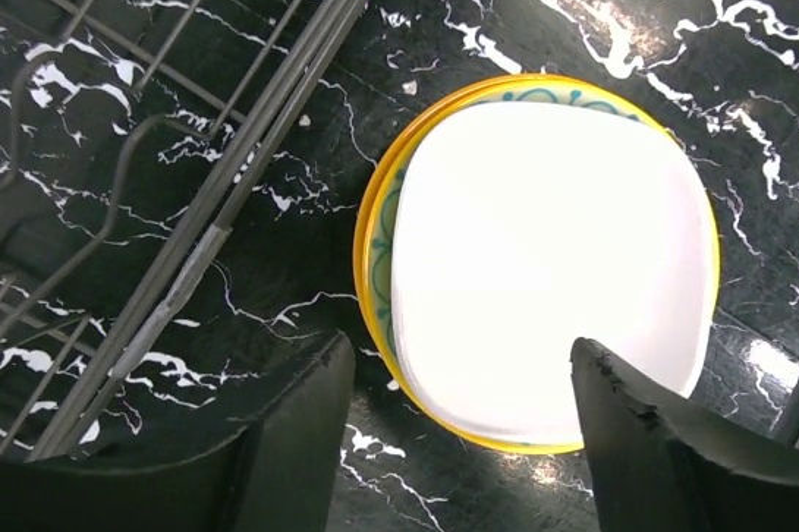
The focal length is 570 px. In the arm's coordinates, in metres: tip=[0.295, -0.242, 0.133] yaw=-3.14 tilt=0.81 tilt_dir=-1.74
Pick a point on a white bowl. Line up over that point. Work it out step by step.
White bowl: pixel (554, 226)
Going straight down, the gripper lands at: (454, 334)
Offset right in the picture ≈ 0.031 m
Offset up in the picture ≈ 0.031 m
Picture right, in the arm's axes = (cos(yaw), sin(yaw)) = (cos(-3.14), sin(-3.14)) = (-1.000, -0.002)
Picture up, in the arm's axes = (-sin(yaw), cos(yaw)) = (0.002, -1.000)
Move = offset right × picture right + offset up × picture up = 0.031 × (-1.000, -0.002) + 0.031 × (0.002, -1.000) = (-0.031, -0.031) m
Goal = tip + move = (0.295, -0.242) + (-0.031, -0.031) = (0.264, -0.273) m
Distance to move = √((-0.031)² + (-0.031)²) = 0.044 m
Lined up before moving (within 0.02 m)? 0.044 ≥ 0.02, so no
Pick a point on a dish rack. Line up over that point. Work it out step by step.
Dish rack: pixel (203, 229)
Going straight down, the gripper lands at: (454, 334)
Offset right in the picture ≈ -0.094 m
Offset up in the picture ≈ 0.028 m
Picture right, in the arm's axes = (cos(yaw), sin(yaw)) = (cos(-3.14), sin(-3.14)) = (-1.000, -0.002)
Picture up, in the arm's axes = (-sin(yaw), cos(yaw)) = (0.002, -1.000)
Move = offset right × picture right + offset up × picture up = -0.094 × (-1.000, -0.002) + 0.028 × (0.002, -1.000) = (0.094, -0.028) m
Goal = tip + move = (0.295, -0.242) + (0.094, -0.028) = (0.389, -0.270) m
Distance to move = √(0.094² + (-0.028)²) = 0.098 m
Lined up before moving (within 0.02 m)? 0.098 ≥ 0.02, so no
